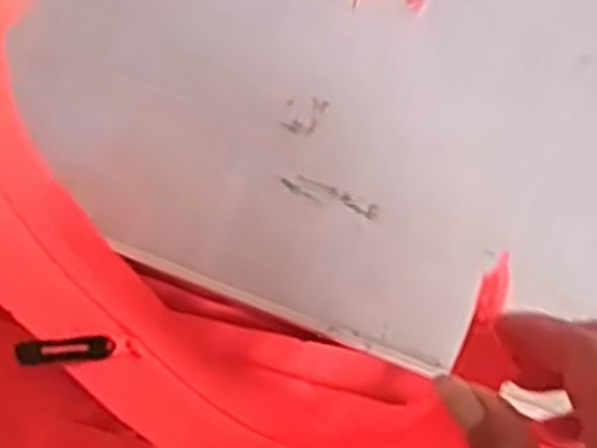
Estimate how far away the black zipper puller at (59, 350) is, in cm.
43.5
